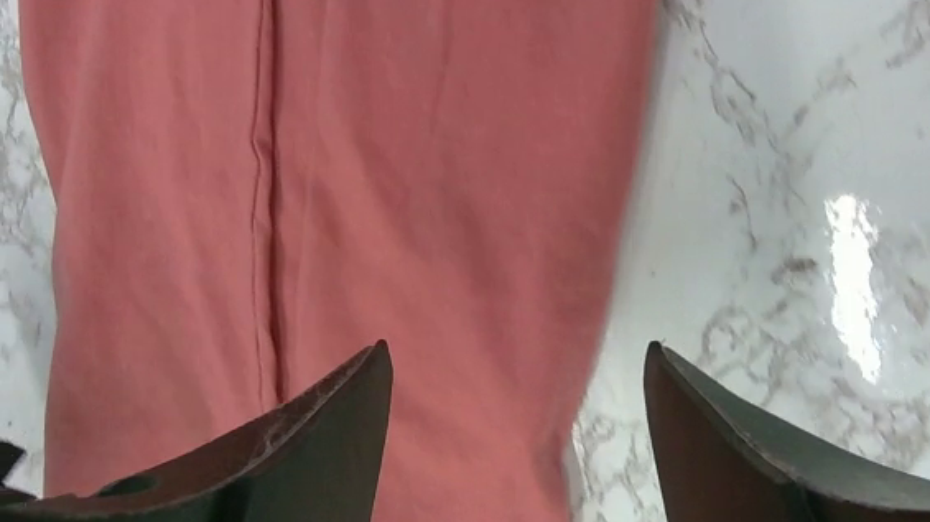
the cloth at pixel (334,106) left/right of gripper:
left
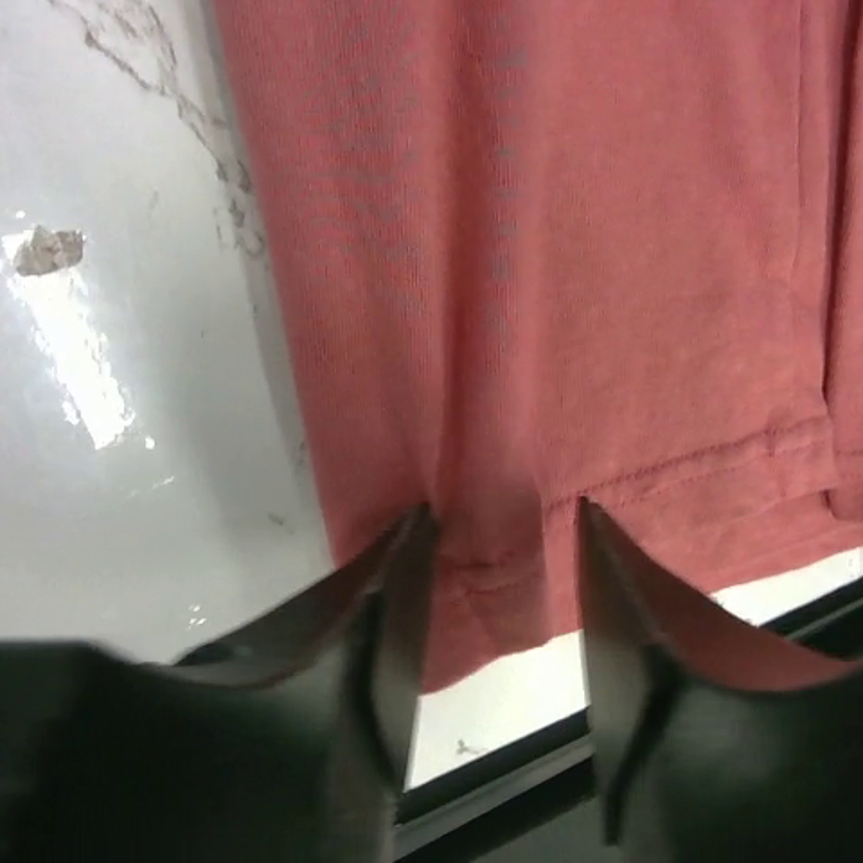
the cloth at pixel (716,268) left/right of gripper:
right
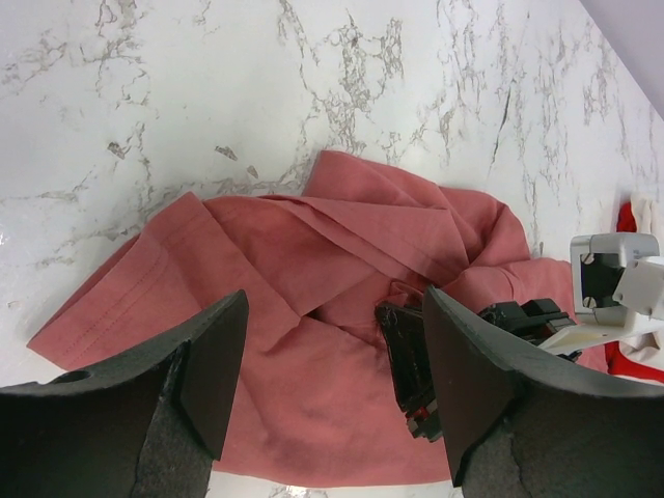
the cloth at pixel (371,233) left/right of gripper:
right
